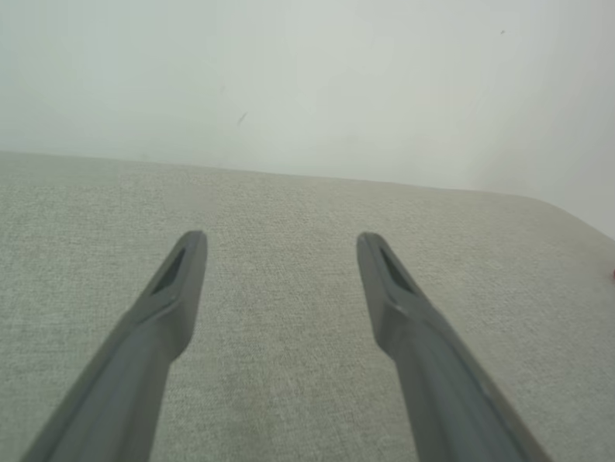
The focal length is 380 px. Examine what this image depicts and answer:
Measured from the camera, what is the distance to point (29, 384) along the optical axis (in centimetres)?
12.8

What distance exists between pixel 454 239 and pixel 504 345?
136mm

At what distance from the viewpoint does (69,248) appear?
19.2cm

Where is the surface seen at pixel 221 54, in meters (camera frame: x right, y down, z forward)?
(-0.106, -0.218, 0.452)

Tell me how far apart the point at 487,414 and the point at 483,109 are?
701 millimetres

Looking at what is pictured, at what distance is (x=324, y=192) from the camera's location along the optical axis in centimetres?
38.5

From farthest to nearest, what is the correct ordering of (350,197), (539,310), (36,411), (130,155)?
1. (130,155)
2. (350,197)
3. (539,310)
4. (36,411)

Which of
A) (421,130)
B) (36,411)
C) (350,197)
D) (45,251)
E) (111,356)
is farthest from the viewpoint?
(421,130)

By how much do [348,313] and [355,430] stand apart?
0.236 feet

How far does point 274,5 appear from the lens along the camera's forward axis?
44.7cm

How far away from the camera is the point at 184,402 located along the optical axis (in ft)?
0.478

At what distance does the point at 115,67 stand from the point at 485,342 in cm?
45.6

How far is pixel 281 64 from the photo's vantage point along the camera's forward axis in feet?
1.602

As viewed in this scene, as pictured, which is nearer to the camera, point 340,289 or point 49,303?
point 49,303

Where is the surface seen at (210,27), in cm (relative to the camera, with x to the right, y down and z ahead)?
(-11.4, -24.2, 43.1)

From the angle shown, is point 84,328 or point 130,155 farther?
point 130,155

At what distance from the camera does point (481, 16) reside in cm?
56.9

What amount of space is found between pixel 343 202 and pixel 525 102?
513mm

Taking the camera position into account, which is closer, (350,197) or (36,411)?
(36,411)

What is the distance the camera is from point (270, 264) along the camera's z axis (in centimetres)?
24.1

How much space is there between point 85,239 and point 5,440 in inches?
4.55

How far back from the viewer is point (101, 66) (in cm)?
40.5

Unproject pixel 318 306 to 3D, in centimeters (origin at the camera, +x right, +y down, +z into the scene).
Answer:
(0.6, 4.4, 22.0)
